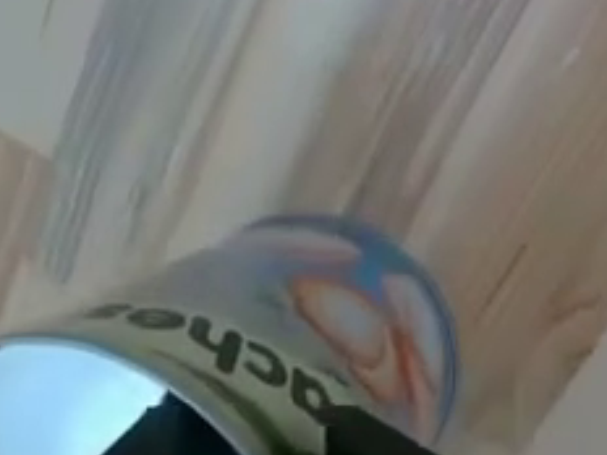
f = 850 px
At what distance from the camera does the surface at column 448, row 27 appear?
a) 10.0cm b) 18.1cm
b) 18.1cm
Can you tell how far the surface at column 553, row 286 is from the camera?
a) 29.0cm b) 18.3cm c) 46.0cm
b) 18.3cm
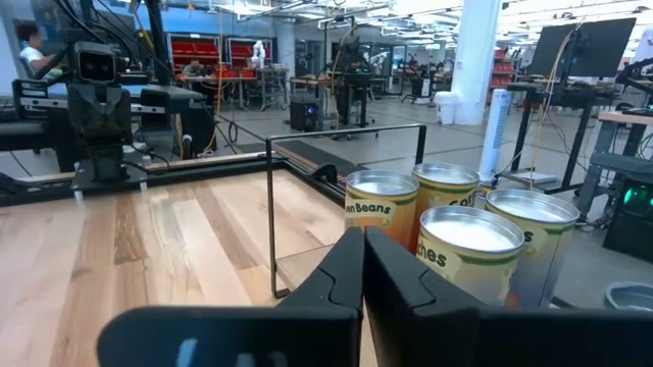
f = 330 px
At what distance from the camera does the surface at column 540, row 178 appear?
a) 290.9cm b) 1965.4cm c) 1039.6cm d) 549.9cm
a) 290.9cm
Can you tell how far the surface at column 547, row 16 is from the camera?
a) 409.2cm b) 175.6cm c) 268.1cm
a) 409.2cm
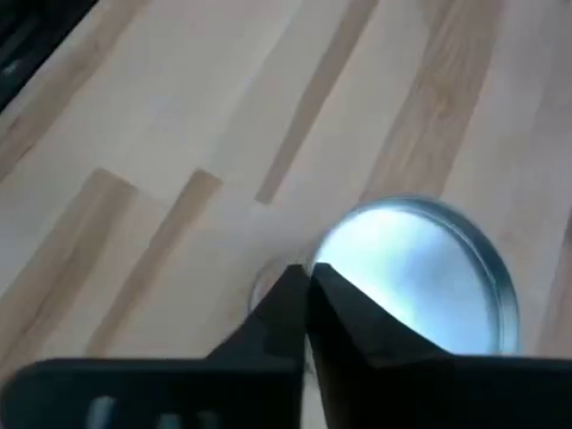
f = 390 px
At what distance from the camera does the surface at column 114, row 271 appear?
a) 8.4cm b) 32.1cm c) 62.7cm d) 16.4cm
d) 16.4cm
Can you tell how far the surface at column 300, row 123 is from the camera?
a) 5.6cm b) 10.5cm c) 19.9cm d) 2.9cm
c) 19.9cm
